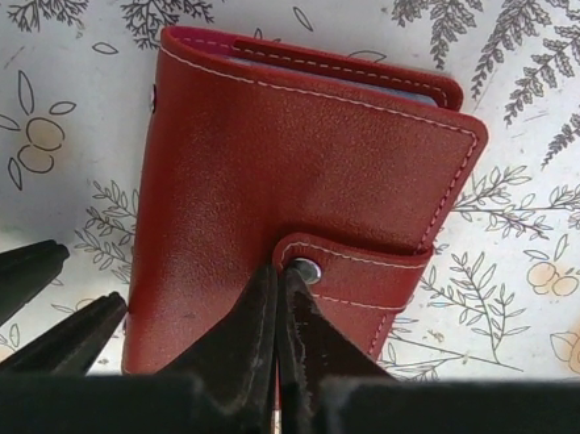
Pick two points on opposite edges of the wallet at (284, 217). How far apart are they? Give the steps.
True span ≈ 7.5 cm
Opposite edges: (141, 197), (432, 238)
Apparent span = √((432 − 141)² + (238 − 197)²) = 294 px
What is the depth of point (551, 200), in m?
0.16
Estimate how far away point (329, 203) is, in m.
0.14
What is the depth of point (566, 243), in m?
0.17
